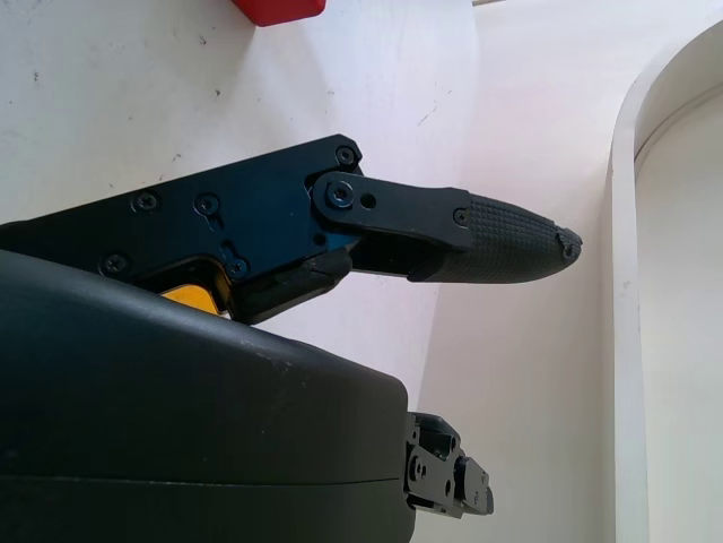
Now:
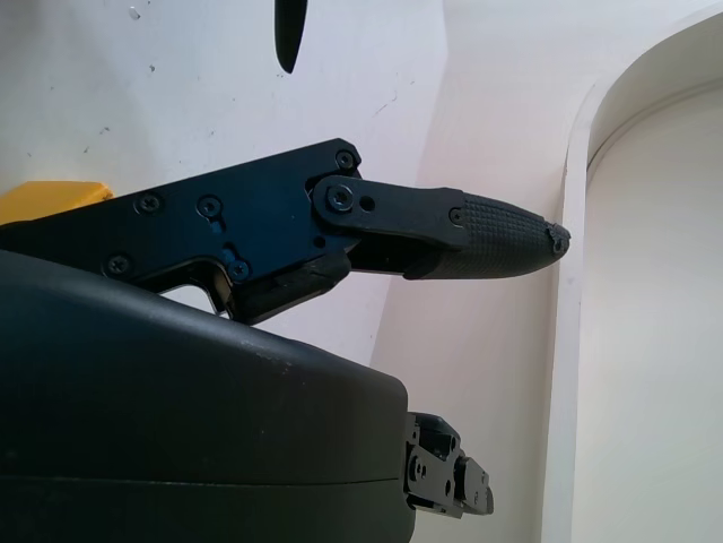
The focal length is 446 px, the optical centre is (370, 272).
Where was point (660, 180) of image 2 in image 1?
[713, 174]
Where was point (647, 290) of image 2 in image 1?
[708, 289]
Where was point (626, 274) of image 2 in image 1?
[683, 273]
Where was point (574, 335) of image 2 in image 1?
[637, 340]
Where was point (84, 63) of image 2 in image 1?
[159, 92]
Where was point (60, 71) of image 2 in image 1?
[139, 102]
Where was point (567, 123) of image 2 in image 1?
[609, 121]
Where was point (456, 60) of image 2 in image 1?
[488, 64]
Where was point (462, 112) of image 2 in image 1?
[498, 116]
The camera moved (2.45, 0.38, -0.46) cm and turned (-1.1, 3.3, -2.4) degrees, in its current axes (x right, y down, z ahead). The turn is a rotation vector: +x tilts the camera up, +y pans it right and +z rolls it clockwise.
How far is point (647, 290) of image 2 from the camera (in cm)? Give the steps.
Same point in image 1: (708, 289)
Lens distortion: small
Corrected for the turn = (708, 289) rotated by (1.1, -3.3, 2.4) degrees = (668, 293)
Parallax in x = 668 - 647 = 21 px
Pixels from centre = 668 - 370 = 298 px
Depth = (focal length × move right - pixels from centre × move ahead) / parallax = (446 × 2.45 - 298 × (-0.46)) / 21 = (1092.7 - (-137.08)) / 21 = 1229.78 / 21 = 58.6 cm
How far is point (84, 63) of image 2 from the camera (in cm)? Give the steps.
Same point in image 1: (159, 92)
Lens distortion: small
Corrected for the turn = (159, 92) rotated by (1.1, -3.3, 2.4) degrees = (133, 67)
Parallax in x = 133 - 84 = 49 px
Pixels from centre = 133 - 370 = -237 px
Depth = (focal length × move right - pixels from centre × move ahead) / parallax = (446 × 2.45 - (-237) × (-0.46)) / 49 = (1092.7 - 109.02) / 49 = 983.68 / 49 = 20.1 cm
